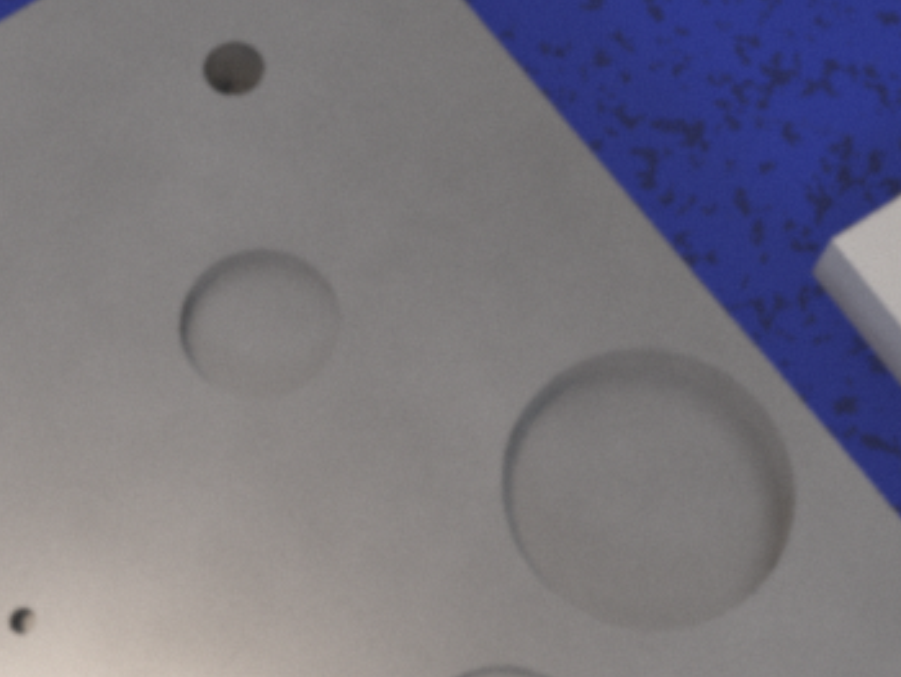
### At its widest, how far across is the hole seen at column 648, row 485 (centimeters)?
4.5 cm.

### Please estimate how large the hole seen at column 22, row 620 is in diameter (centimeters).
0.4 cm.

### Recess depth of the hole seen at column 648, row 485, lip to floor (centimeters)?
0.9 cm.

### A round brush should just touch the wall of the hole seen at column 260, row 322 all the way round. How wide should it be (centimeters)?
2.6 cm.

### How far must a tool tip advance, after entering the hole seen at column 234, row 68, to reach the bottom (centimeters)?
1.3 cm.

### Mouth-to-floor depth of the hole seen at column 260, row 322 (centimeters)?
0.5 cm.

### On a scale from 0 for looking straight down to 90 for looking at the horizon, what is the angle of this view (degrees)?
21°.

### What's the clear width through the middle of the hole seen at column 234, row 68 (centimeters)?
1.0 cm.

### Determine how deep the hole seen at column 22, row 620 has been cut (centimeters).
0.5 cm.

